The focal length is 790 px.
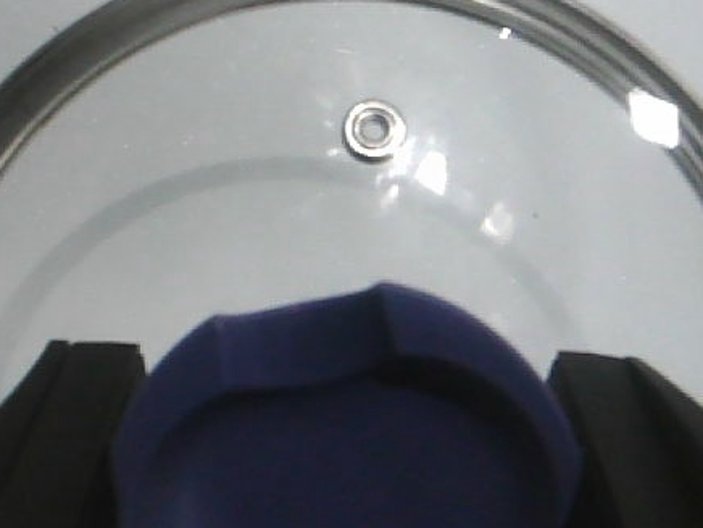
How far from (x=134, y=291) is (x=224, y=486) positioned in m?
0.120

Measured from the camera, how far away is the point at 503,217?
0.682 feet

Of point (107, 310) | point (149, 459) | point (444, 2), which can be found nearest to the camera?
point (149, 459)

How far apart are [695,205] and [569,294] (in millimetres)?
41

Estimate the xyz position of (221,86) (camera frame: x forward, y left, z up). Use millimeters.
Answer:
(193, 32, 44)

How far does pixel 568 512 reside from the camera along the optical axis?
0.089 m

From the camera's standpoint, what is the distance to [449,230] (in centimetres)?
20.7

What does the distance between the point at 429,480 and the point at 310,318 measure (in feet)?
0.071

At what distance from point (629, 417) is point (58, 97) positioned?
0.427 ft

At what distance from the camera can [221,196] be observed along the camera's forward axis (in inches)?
7.78

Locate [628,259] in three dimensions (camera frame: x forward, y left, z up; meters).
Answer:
(0.211, -0.073, 0.001)

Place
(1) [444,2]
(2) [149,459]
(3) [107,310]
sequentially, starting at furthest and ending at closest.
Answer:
(3) [107,310]
(1) [444,2]
(2) [149,459]

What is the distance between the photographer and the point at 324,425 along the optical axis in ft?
0.280

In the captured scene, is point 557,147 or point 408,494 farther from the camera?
point 557,147

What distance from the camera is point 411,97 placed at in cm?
20.4

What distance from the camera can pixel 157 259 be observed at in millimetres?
197

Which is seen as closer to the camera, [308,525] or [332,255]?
[308,525]

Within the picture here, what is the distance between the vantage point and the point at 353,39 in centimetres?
19.6

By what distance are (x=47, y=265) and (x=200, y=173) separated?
0.043 metres

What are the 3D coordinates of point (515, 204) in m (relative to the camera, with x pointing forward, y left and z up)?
(0.208, -0.043, 0.016)

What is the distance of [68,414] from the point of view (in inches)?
3.60

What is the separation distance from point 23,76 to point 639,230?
15.5cm

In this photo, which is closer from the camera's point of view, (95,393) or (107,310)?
(95,393)
